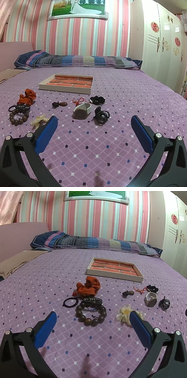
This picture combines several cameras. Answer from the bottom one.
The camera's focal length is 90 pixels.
closest between the orange scrunchie @ 88,286 and the striped bolster @ 92,241:
orange scrunchie
range to the spot at 31,275 (centimetres):
46.4
camera depth of the cream flower clip @ 125,313 (centimetres):
25.1
d(the striped bolster @ 92,241, the cream flower clip @ 125,313) (centimetres):
115.4
the shallow white tray @ 114,275 camera distance (centimetres):
47.6
depth to the spot at 124,302 (centimetres):
32.0
more distant: the spot at 64,232 or the spot at 150,312:
spot at 64,232
farther object (the spot at 24,295 | the spot at 162,256):
spot at 162,256
